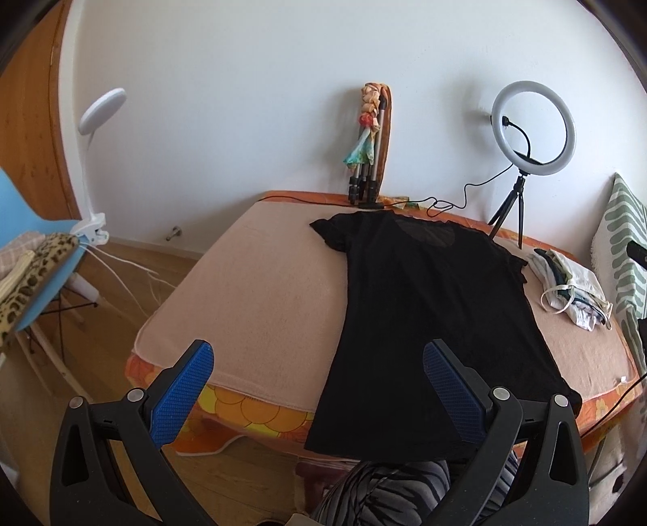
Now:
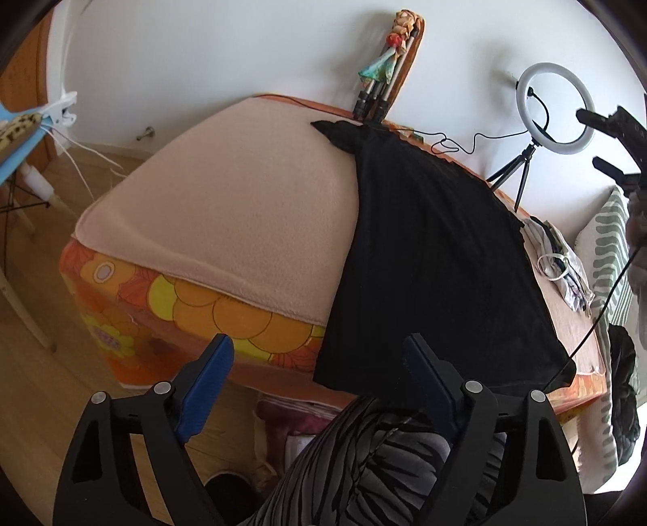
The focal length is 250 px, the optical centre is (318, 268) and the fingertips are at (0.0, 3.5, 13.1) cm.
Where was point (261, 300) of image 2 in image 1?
[271, 398]
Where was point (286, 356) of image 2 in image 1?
[289, 433]
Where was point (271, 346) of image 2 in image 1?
[279, 427]
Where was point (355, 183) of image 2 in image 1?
[346, 285]
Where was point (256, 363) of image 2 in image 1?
[271, 437]
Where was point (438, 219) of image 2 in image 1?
[422, 300]
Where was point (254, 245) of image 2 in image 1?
[266, 358]
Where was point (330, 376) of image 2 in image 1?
[316, 444]
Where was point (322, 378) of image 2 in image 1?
[311, 447]
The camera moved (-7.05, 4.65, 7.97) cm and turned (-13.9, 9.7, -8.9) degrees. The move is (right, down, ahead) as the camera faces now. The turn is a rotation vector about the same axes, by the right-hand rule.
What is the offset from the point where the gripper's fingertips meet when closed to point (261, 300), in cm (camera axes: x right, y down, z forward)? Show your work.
In image 1: (271, 398)
Lens distortion: too large to triangulate
Depth by eye ≈ 18.5 cm
Right of the camera ≈ -4.4 cm
Down from the camera ≈ 2.4 cm
From the fingertips = (right, down, depth) - fingertips = (-4.4, 2.4, 18.5) - (0.0, 3.5, 13.1) = (-4.4, -1.1, 5.4) cm
Between the fingers? no
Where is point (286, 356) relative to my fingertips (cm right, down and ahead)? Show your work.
In image 1: (289, 433)
Lens distortion: too large to triangulate
Depth by eye ≈ 16.6 cm
Right of the camera ≈ -2.2 cm
Down from the camera ≈ 6.1 cm
From the fingertips = (right, down, depth) - fingertips = (-2.2, 6.1, 16.6) - (0.0, 3.5, 13.1) = (-2.2, 2.6, 3.5) cm
Between the fingers? no
